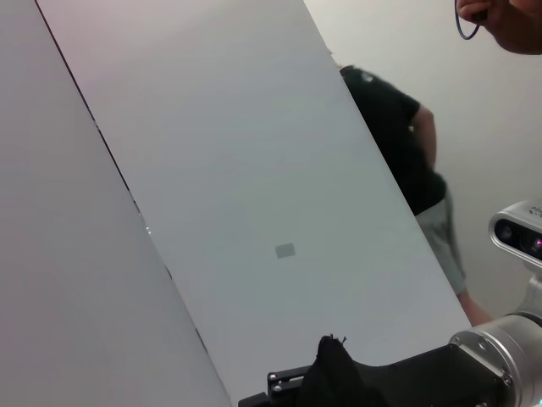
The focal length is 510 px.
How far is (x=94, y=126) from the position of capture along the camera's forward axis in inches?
35.73

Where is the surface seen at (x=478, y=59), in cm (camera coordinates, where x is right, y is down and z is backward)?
(62.7, -43.2, -153.8)

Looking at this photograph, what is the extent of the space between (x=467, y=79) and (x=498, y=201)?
1.223 ft

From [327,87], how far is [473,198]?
888 mm

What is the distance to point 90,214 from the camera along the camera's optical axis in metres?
0.788

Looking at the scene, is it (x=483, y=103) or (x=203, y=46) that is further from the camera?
(x=483, y=103)

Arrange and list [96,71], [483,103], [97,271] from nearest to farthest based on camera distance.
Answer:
[97,271]
[96,71]
[483,103]

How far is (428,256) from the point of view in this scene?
0.827 meters

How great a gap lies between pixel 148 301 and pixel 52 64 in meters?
0.433

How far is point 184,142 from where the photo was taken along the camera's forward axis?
89.1cm

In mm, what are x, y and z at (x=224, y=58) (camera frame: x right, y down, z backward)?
(-69, -249, -876)

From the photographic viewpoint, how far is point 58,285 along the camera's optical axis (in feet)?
2.191

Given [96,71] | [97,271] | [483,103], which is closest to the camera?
[97,271]

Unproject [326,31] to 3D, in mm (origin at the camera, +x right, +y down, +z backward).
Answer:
(191, -545, -1623)

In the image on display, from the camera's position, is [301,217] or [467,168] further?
[467,168]

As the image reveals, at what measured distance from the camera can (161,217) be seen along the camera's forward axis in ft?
2.953

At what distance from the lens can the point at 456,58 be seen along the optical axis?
1552 mm

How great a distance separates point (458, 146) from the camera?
1.556m

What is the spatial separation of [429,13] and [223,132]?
0.996m

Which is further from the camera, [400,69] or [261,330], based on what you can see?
[400,69]

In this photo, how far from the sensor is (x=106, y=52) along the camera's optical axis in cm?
91.2

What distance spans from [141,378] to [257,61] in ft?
1.734

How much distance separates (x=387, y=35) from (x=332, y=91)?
854 mm
